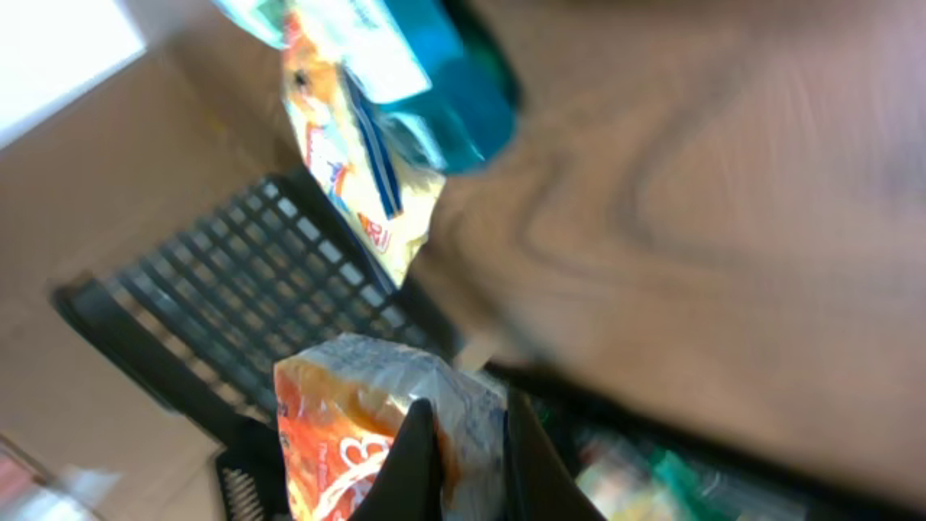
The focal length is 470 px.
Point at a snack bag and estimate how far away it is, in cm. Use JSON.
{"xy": [384, 193], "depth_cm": 23.0}
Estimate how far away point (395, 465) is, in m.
0.065
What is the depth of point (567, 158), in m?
0.192
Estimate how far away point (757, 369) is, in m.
0.201
